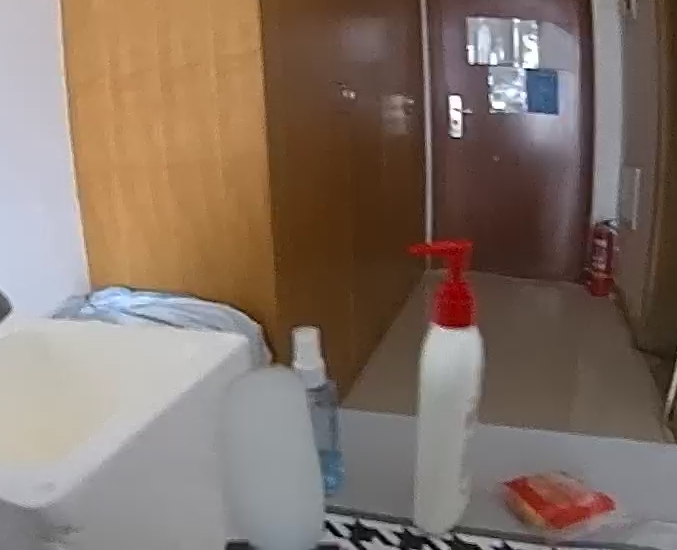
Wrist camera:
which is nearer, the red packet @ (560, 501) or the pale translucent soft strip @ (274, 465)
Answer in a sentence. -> Comparing how far the red packet @ (560, 501) and the pale translucent soft strip @ (274, 465) are from the camera, the nearer is the pale translucent soft strip.
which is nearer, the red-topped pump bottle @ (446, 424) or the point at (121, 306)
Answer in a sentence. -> Comparing how far the red-topped pump bottle @ (446, 424) and the point at (121, 306) are from the camera, the nearer is the red-topped pump bottle @ (446, 424).
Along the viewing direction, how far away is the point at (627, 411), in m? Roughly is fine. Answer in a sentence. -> The distance from the camera to the point at (627, 411) is 2.09 m.
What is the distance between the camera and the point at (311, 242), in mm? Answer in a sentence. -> The camera is separated from the point at (311, 242) by 1781 mm.
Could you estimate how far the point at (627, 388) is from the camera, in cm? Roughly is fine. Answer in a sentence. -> The camera sees the point at (627, 388) at a depth of 228 cm.
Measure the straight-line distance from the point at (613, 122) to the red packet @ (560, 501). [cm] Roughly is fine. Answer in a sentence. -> A string stretched from the point at (613, 122) to the red packet @ (560, 501) would measure 358 cm.
